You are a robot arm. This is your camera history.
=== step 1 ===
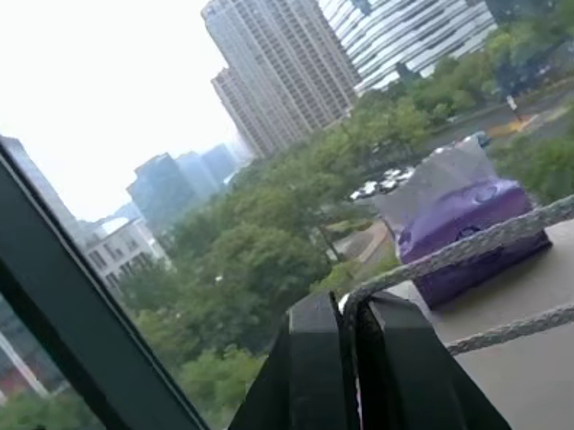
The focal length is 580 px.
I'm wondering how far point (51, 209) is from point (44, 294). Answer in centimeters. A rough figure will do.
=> 15 cm
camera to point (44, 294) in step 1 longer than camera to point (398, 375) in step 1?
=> Yes
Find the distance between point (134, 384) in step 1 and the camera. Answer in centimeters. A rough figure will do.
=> 102 cm
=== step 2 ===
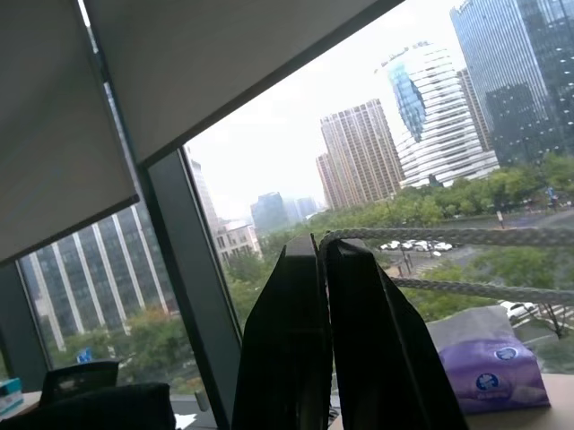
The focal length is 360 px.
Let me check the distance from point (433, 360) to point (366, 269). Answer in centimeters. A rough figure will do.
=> 2 cm
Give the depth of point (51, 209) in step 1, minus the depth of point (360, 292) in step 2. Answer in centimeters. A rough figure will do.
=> 95 cm
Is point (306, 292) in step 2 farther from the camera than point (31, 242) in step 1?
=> No
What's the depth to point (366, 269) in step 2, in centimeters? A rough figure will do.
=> 7 cm
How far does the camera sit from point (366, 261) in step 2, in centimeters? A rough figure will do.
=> 7 cm
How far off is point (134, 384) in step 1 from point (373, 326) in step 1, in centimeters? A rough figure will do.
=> 102 cm
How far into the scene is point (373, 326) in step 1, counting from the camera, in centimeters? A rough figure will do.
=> 8 cm
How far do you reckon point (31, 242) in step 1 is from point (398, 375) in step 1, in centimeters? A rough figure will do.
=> 105 cm
